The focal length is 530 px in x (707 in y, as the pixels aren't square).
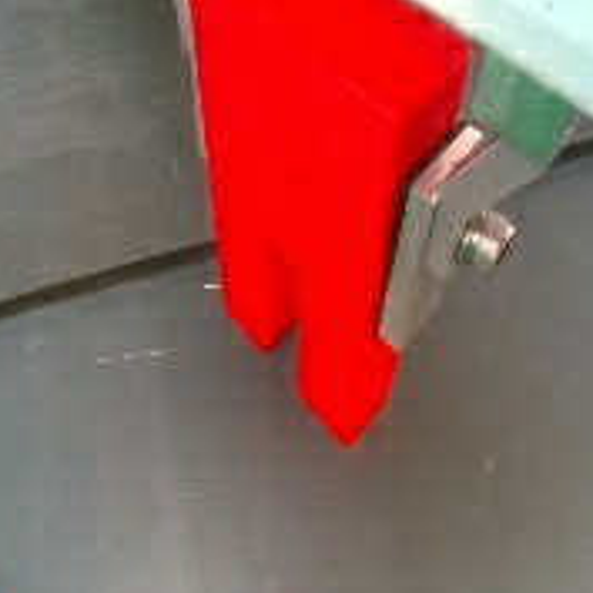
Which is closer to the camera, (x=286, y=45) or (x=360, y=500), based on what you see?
(x=286, y=45)

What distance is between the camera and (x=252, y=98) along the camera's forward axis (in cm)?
12.9

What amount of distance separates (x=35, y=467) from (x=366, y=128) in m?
0.136

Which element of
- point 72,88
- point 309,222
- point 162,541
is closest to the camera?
point 309,222

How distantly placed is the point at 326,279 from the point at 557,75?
0.079 m

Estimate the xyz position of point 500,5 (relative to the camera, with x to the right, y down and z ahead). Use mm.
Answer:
(27, -28, 70)

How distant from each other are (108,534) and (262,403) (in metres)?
0.059

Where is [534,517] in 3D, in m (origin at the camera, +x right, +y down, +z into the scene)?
(0.074, 0.052, 0.164)

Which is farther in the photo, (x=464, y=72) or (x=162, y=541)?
(x=162, y=541)

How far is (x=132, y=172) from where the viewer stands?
19.4 cm

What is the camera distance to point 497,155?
0.102 metres

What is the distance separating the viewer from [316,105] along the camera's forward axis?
114 millimetres

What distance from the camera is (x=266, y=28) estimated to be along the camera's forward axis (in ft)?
0.376

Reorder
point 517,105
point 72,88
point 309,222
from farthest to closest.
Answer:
point 72,88
point 309,222
point 517,105

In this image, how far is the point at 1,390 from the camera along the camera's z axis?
181 millimetres

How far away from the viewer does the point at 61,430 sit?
17.5 cm

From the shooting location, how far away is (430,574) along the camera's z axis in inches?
6.12

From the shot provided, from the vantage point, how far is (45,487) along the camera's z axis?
165 mm

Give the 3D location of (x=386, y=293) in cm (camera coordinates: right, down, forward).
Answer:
(2.3, -0.1, 13.3)

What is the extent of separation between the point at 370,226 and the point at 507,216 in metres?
0.129

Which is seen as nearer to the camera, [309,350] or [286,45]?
[286,45]

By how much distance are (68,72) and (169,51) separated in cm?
3.6

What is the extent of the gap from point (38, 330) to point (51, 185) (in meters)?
0.041
